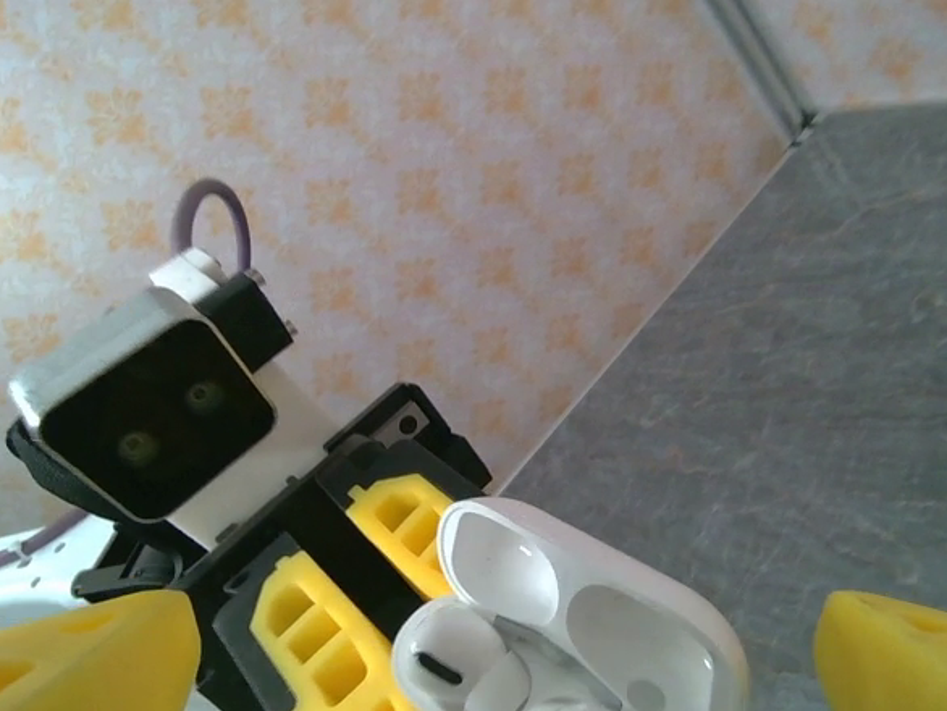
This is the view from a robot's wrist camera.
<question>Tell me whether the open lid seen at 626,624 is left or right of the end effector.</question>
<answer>Right</answer>
